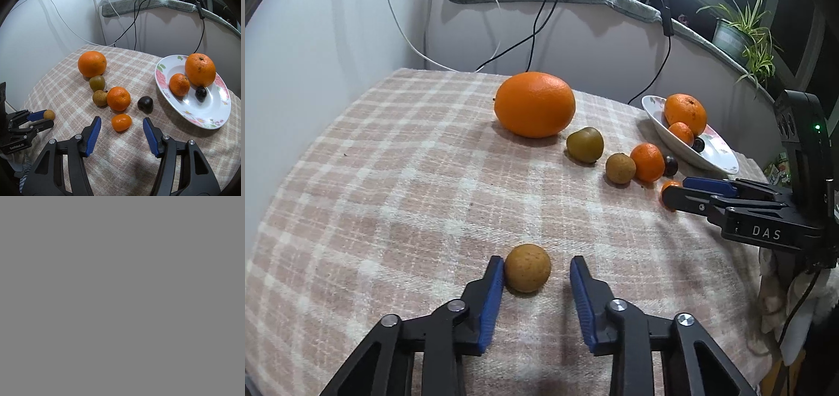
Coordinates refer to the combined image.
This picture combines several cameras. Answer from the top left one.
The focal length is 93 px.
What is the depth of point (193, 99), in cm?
13.0
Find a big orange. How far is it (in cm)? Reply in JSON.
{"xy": [92, 63], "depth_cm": 17.7}
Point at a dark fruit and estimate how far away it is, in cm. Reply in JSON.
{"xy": [200, 93], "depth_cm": 11.8}
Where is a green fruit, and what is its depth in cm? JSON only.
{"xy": [97, 83], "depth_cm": 16.8}
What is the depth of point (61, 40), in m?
0.292
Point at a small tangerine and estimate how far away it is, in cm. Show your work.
Location: (121, 122)
Opposite edges: (112, 126), (131, 118)
Apparent span = √((131 - 112)² + (126 - 118)²) = 21 px
Physical span ≈ 2.8 cm
Distance from the camera = focal length · physical span / apparent span = 93 · 2.8 / 21 = 12.4 cm
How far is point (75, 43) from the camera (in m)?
0.357
